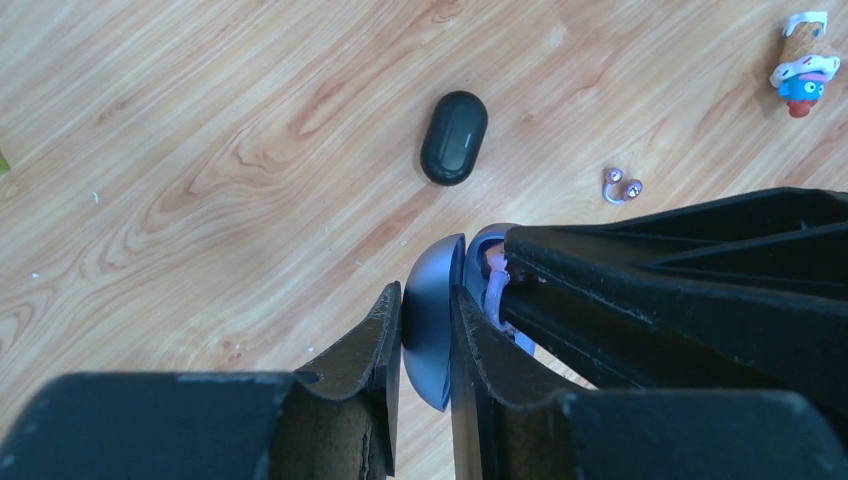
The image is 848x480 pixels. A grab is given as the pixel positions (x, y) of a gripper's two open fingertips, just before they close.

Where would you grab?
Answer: [[410, 127], [488, 154]]

